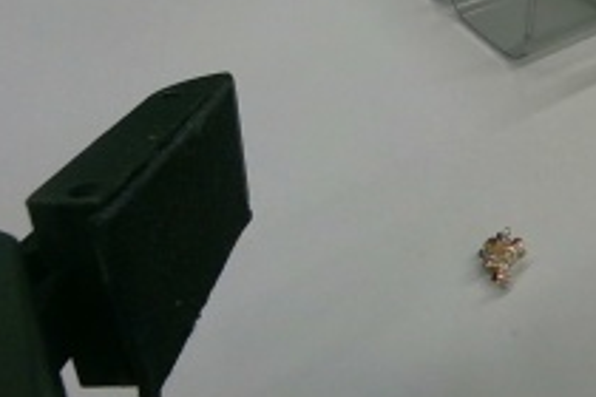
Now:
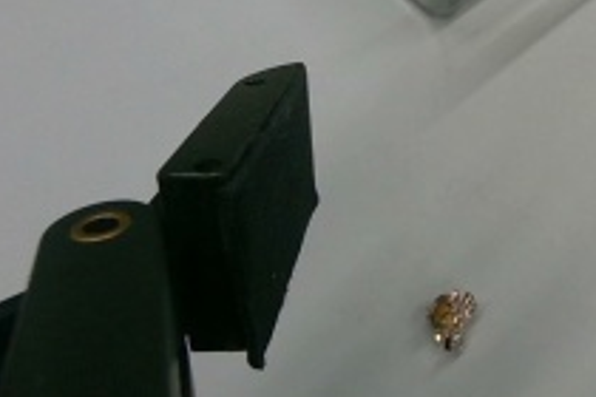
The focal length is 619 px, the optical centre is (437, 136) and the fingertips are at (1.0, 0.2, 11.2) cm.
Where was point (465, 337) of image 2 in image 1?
[512, 279]
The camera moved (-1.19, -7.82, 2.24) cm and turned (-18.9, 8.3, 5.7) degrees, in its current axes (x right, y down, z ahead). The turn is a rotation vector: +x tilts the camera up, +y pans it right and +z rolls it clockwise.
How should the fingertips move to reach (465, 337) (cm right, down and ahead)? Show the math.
In image 1: (512, 279)
Lens distortion: small
Without the rotation = (512, 279) rotated by (18.9, -8.3, -5.7) degrees = (424, 68)
Shift in y = 68 - 337 = -269 px
Pixels from centre = 68 - 136 = -68 px
Depth = (focal length * move down - pixels from centre * move ahead) / shift = (619 * (-7.82) - (-68) * 2.24) / (-269) = (-4840.58 - (-152.32)) / (-269) = -4688.26 / (-269) = 17.4 cm
Right of the camera = (x - centre x) * depth / focal length = (465 - 437) * 17.4 / 619 = 0.8 cm
Down from the camera = (y - centre y) * depth / focal length = (337 - 136) * 17.4 / 619 = 5.7 cm
Offset = (right, down, depth) - fingertips = (0.8, 5.7, 17.4) - (1.0, 0.2, 11.2) = (-0.2, 5.5, 6.2) cm
Between the fingers? no
